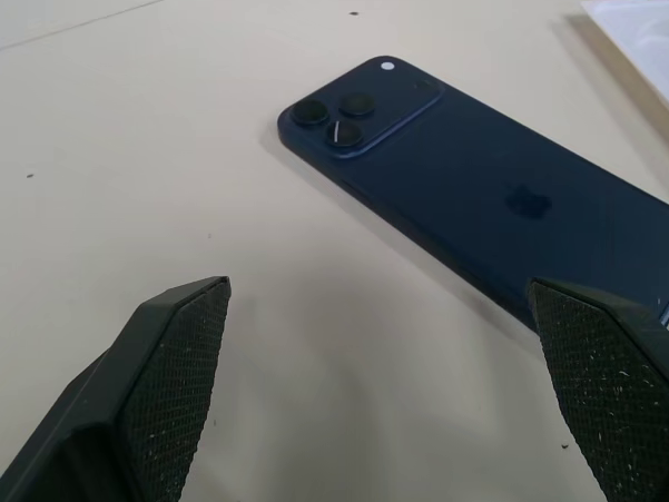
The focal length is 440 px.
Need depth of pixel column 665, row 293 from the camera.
Approximately 13.1 cm
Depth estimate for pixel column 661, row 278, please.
Approximately 13.5 cm
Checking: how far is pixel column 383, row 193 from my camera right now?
Approximately 15.0 cm
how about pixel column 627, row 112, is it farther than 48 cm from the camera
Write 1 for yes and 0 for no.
0
